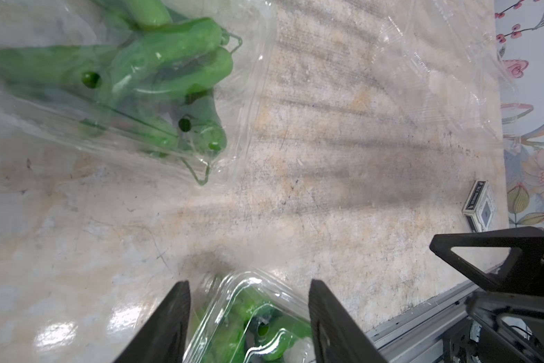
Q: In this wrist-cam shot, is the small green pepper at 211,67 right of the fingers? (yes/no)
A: No
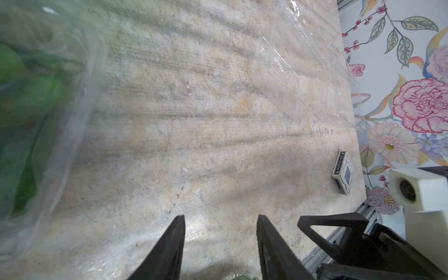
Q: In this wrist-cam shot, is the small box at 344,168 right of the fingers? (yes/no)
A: Yes
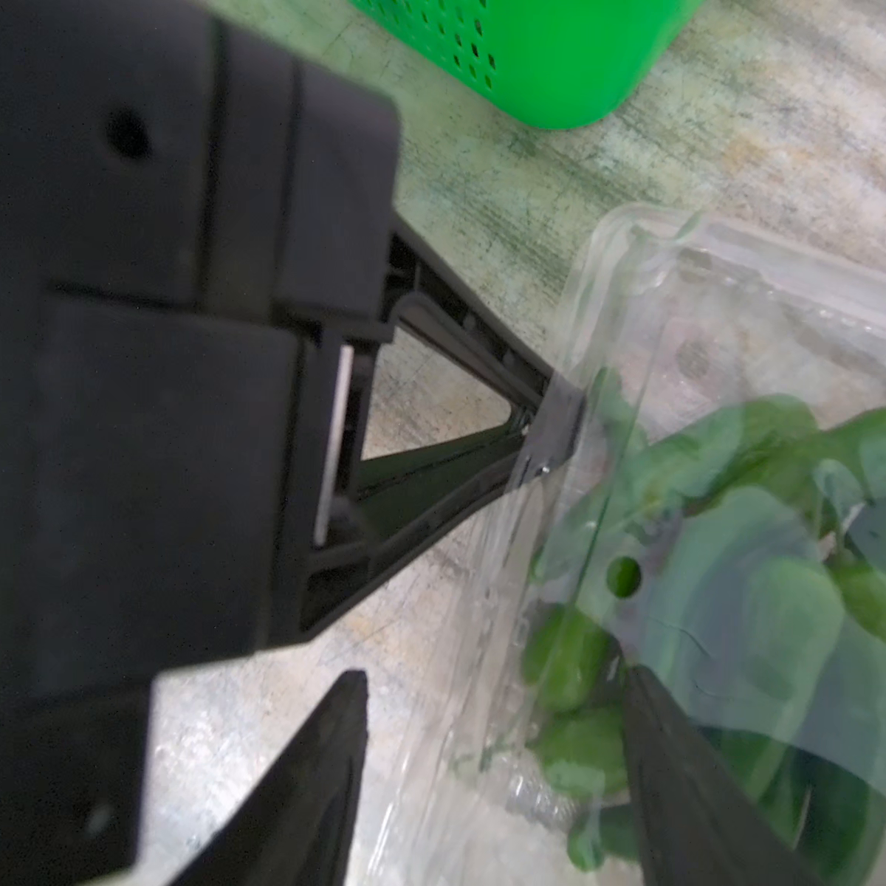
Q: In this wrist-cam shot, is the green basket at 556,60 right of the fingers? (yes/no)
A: Yes
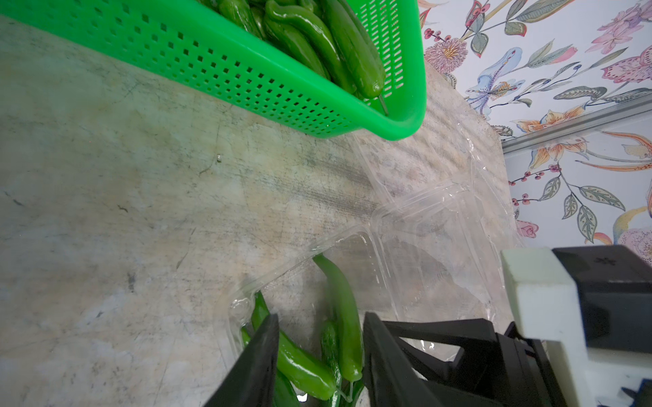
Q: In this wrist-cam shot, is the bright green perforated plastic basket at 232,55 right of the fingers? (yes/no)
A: No
